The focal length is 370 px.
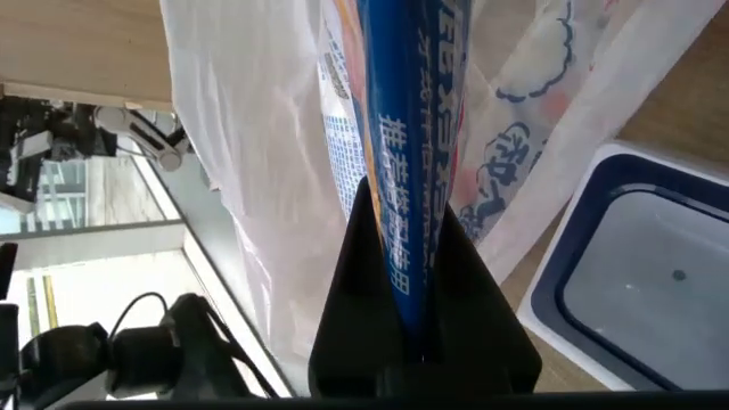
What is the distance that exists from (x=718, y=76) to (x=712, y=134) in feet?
0.085

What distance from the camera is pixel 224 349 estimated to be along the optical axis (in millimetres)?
483

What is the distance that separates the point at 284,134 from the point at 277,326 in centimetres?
12.5

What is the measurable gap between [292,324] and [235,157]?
123 mm

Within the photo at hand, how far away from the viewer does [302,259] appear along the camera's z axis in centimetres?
23.4

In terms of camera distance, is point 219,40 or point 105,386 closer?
point 219,40

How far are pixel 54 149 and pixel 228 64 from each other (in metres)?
1.486

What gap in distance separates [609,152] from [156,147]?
1782mm

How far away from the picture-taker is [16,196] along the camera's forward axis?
3.963ft

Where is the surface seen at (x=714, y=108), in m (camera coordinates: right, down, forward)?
(0.157, -0.043, 0.165)

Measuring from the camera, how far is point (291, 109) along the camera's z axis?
183 millimetres

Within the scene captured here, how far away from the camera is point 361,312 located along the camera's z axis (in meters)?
0.078

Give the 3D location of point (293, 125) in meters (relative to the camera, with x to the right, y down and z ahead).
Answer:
(-0.035, -0.040, 0.189)

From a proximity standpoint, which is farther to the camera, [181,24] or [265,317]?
[265,317]

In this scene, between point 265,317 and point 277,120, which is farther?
point 265,317

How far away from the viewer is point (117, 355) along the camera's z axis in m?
0.436

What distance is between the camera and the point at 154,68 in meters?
0.547

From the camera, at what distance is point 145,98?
0.564 meters

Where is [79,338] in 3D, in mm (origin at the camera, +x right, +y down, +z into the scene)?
(-315, 149, 412)

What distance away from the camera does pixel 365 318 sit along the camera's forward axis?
0.252 feet

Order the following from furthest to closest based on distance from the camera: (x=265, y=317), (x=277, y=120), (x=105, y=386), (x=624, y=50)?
(x=105, y=386), (x=265, y=317), (x=277, y=120), (x=624, y=50)

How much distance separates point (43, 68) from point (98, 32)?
0.270 feet

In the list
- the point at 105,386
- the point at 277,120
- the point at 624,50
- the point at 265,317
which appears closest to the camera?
the point at 624,50
